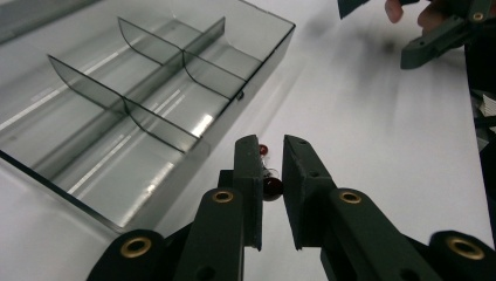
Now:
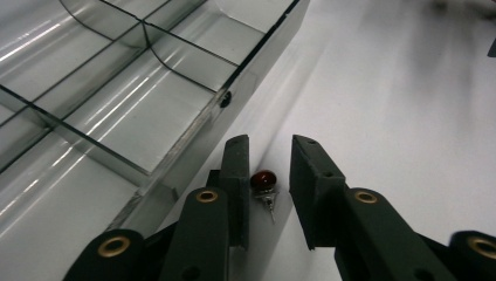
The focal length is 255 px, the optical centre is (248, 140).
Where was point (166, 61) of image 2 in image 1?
[194, 76]
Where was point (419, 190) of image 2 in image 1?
[359, 161]
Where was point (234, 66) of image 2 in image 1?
[242, 80]
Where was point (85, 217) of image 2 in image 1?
[150, 167]
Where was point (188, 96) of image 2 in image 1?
[210, 99]
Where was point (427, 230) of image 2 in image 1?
[362, 184]
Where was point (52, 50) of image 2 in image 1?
[118, 67]
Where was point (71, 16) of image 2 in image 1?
[128, 45]
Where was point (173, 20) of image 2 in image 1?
[198, 49]
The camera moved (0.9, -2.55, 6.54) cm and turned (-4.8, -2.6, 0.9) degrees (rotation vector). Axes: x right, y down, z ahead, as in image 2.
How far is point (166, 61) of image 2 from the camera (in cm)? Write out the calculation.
Match in image 1: (194, 76)
Lens distortion: small
Without the rotation = (194, 76) rotated by (4.8, 2.6, -0.9) degrees = (204, 54)
Shift in x = 204 - 166 = 38 px
Pixels from centre = 204 - 248 = -44 px
Depth = (focal length × move right - pixels from centre × move ahead) / shift = (255 × 0.9 - (-44) × 6.54) / 38 = (229.5 - (-287.76)) / 38 = 517.26 / 38 = 13.6 cm
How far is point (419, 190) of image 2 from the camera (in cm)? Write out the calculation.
Match in image 1: (359, 161)
Lens distortion: small
Without the rotation = (359, 161) rotated by (4.8, 2.6, -0.9) degrees = (373, 138)
Shift in y = 138 - 190 = -52 px
Pixels from centre = 138 - 140 = -2 px
Depth = (focal length × move down - pixels from centre × move ahead) / shift = (255 × (-2.55) - (-2) × 6.54) / (-52) = (-650.25 - (-13.08)) / (-52) = -637.17 / (-52) = 12.3 cm
